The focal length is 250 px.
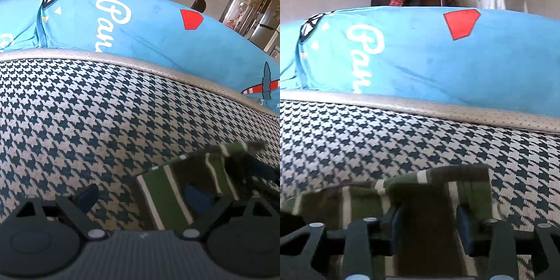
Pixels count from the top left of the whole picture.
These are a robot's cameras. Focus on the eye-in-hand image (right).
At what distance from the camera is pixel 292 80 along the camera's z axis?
0.500m

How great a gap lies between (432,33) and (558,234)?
371mm

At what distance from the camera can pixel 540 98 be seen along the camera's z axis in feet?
1.120

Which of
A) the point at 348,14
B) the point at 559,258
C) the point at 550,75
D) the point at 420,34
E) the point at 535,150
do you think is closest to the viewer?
the point at 559,258

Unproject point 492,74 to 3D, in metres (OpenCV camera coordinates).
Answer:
(0.111, -0.103, 0.360)

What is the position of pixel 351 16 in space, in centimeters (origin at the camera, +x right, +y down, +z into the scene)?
(-13.6, -24.2, 42.7)

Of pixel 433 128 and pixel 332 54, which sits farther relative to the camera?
pixel 332 54

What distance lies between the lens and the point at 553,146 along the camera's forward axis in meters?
0.288

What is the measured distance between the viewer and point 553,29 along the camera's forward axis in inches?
12.32

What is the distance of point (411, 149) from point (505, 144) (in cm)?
12.0

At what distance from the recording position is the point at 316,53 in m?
0.460

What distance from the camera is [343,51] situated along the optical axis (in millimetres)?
439

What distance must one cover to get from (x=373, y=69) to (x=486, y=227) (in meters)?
0.389

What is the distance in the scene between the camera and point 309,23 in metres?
0.463

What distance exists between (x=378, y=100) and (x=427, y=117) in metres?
0.100

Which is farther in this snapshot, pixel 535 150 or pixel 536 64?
pixel 536 64

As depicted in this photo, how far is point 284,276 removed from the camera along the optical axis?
52 millimetres
